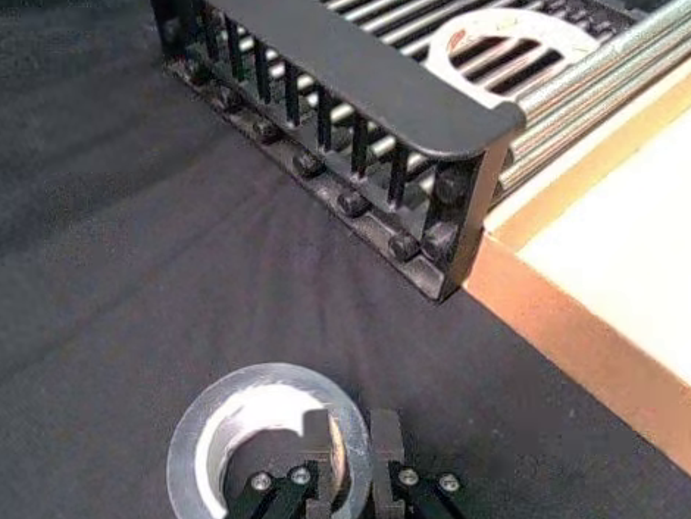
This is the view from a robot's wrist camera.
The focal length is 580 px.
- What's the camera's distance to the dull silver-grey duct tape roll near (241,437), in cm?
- Around 19.0 cm.
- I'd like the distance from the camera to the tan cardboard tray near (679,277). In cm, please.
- Roughly 24.5 cm from the viewpoint.
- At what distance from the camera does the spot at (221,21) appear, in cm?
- Maybe 32.6 cm.
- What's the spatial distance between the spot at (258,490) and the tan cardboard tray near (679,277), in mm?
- Somewhere around 194 mm.
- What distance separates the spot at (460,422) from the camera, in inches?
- 8.1 in from the camera.
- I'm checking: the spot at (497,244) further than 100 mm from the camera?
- yes
